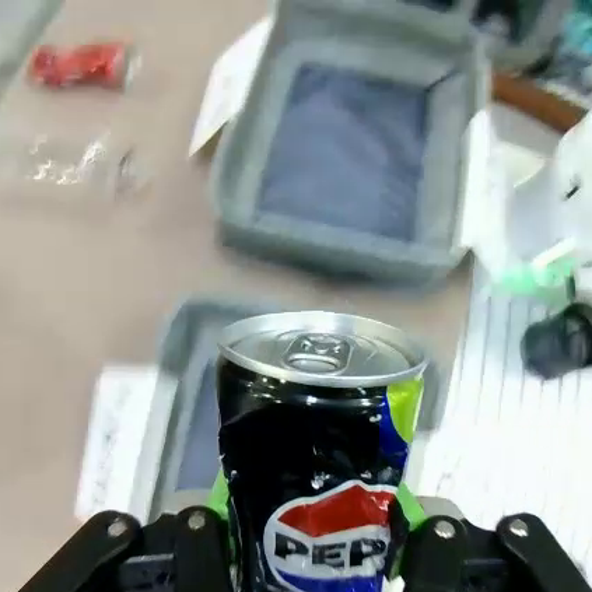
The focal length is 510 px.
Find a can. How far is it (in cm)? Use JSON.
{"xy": [318, 388], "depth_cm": 10.8}
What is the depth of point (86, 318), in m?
0.479
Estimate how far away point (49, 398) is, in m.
0.462
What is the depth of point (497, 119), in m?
1.506
